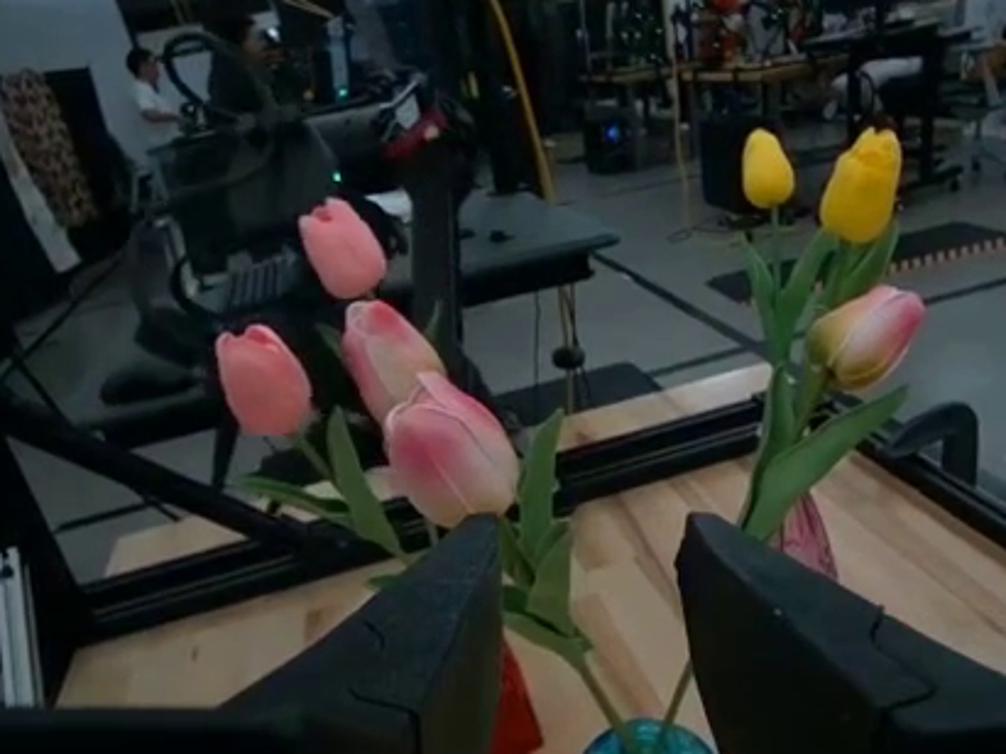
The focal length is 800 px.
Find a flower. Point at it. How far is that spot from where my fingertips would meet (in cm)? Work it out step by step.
Where the fingertips would meet: at (601, 544), depth ≈ 10.9 cm
Flower: at (449, 446), depth ≈ 20.8 cm
Ahead = object depth - fingertip depth = 20.8 - 10.9 = 9.9 cm
Right of the fingertips ≈ -3.0 cm
Down from the fingertips ≈ -0.9 cm
Distance = √(ahead² + right² + down²) = √(9.9² + (-3.0)² + (-0.9)²) = 10.4 cm
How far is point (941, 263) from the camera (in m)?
3.50
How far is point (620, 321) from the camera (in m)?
3.54
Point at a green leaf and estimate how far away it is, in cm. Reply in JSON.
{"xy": [796, 471], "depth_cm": 31.1}
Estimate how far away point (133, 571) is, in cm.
72.5
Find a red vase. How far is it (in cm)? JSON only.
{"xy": [520, 738], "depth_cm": 48.8}
